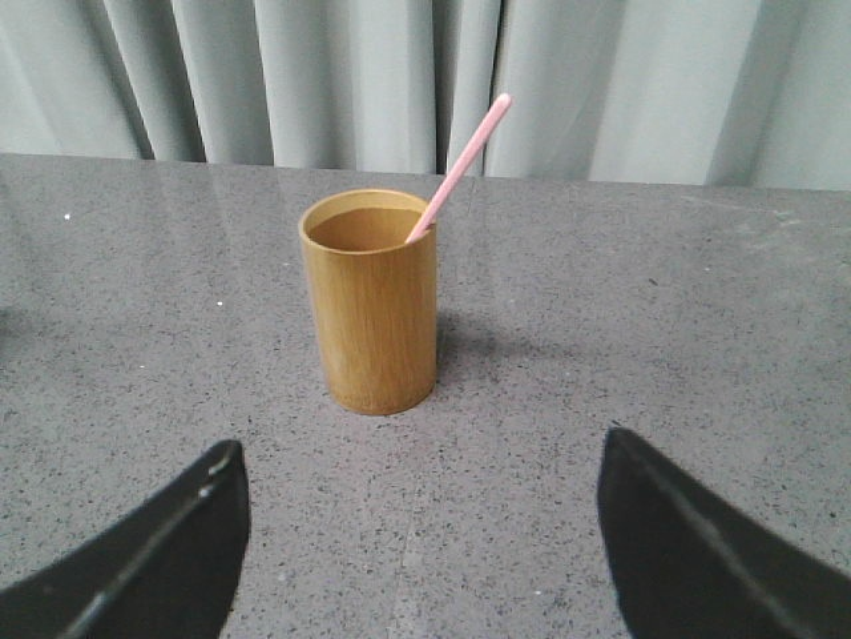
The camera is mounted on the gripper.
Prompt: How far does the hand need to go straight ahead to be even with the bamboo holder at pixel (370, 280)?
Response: 249 mm

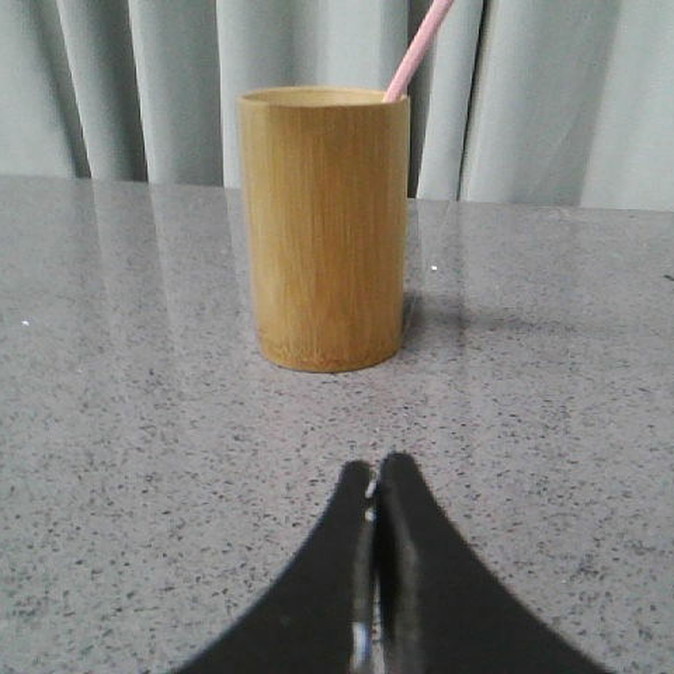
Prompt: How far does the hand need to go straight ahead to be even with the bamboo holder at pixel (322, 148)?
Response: 205 mm

